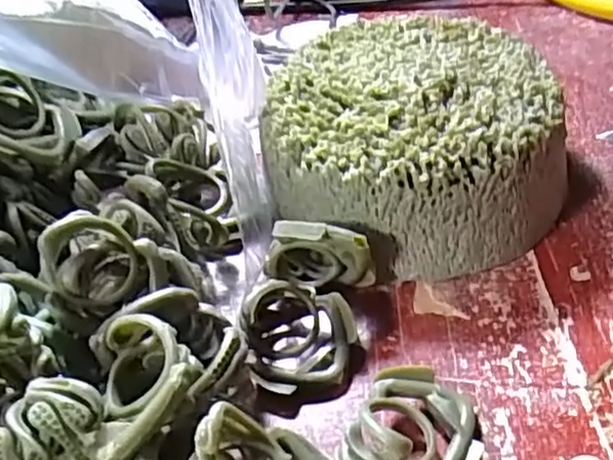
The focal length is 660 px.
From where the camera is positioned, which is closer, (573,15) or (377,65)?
(377,65)

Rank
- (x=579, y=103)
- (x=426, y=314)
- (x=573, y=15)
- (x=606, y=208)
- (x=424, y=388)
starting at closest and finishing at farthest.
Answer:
(x=424, y=388) < (x=426, y=314) < (x=606, y=208) < (x=579, y=103) < (x=573, y=15)

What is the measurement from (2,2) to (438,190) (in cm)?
16.0

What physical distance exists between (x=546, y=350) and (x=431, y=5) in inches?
9.11

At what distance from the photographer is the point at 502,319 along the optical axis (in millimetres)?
200

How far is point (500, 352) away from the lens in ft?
0.624

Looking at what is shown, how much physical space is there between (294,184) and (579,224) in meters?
0.100

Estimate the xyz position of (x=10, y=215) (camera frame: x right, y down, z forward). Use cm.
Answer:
(-9.5, -0.3, 23.8)

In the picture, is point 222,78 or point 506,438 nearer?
point 506,438

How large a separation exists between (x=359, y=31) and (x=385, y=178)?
0.264ft

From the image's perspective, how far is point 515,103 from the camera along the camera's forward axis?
21.0cm

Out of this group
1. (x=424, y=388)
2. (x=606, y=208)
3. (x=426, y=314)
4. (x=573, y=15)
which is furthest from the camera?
(x=573, y=15)

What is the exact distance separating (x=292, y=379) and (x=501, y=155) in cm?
9.1

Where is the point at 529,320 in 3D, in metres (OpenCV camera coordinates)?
(0.070, 0.028, 0.197)

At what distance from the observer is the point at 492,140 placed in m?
0.197

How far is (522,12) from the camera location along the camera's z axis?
346 millimetres

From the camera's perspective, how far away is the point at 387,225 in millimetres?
204

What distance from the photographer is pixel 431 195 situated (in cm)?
19.6

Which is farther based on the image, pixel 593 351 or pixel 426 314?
pixel 426 314

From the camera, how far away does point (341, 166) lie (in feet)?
0.666

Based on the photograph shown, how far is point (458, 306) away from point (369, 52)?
9.8 cm

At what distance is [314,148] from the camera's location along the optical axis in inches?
8.23

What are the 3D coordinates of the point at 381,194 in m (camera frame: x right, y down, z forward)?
(0.024, -0.010, 0.199)
